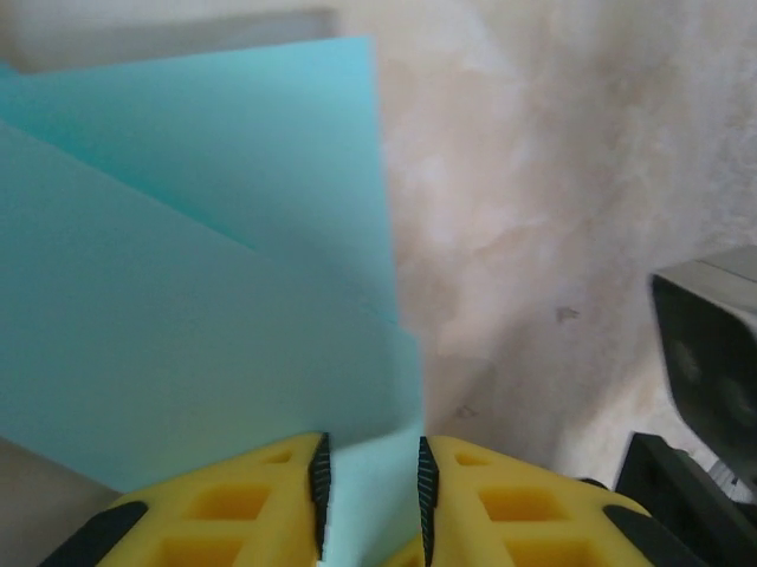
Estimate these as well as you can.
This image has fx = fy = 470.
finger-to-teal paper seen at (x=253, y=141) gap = 6.4 cm.
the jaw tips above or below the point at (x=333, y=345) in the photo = Below.
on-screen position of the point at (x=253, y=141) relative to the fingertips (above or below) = Above.
